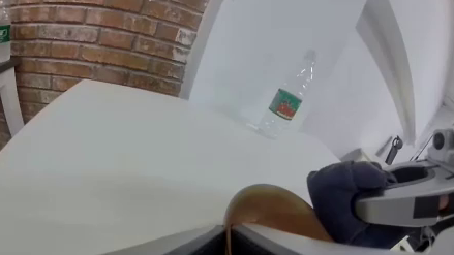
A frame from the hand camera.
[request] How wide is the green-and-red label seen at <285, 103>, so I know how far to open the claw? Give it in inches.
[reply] Around 2.2 in, I'd say.
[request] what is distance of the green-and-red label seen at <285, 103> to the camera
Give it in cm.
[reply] 32.2 cm from the camera.
